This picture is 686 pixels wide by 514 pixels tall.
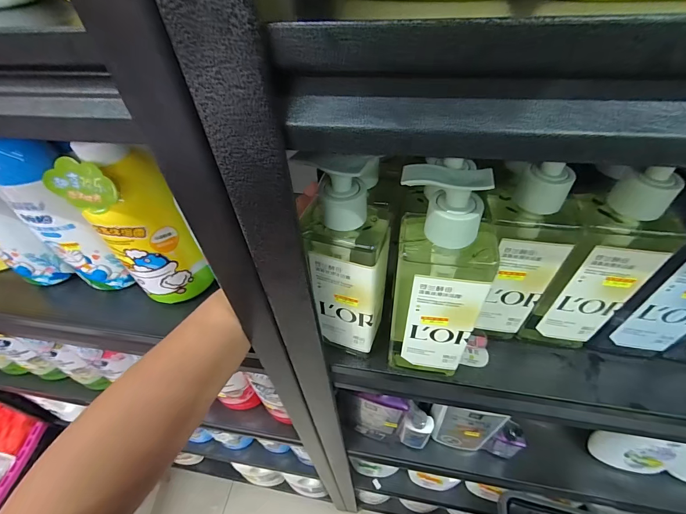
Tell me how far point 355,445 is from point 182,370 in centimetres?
43.2

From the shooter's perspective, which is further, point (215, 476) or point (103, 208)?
point (215, 476)

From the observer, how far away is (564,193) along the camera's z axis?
0.801 ft

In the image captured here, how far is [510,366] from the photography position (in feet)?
1.167

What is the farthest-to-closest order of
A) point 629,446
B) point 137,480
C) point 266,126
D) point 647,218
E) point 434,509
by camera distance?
point 434,509, point 629,446, point 137,480, point 647,218, point 266,126

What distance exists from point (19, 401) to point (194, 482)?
697mm

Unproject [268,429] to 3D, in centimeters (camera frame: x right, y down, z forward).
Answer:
(-14.9, 34.7, 67.8)

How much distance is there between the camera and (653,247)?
0.843 feet

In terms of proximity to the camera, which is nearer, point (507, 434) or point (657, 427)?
point (657, 427)

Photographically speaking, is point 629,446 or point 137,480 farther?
point 629,446

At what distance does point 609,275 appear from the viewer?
27.7 centimetres

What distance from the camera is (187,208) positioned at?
0.215 meters

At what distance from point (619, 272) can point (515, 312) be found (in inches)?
3.60

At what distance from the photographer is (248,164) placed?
17.8 cm

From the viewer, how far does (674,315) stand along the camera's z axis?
298 mm

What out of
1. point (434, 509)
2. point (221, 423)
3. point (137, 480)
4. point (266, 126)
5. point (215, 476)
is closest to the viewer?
point (266, 126)

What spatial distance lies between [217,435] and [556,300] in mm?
853

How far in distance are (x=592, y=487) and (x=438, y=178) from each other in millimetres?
682

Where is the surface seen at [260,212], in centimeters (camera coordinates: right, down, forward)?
(-4.9, -2.7, 20.0)

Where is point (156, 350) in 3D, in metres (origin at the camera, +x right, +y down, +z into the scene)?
(-0.166, 0.083, 0.301)

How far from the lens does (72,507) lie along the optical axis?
0.243 meters

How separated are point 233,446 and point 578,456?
0.781m

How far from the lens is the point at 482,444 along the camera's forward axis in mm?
575
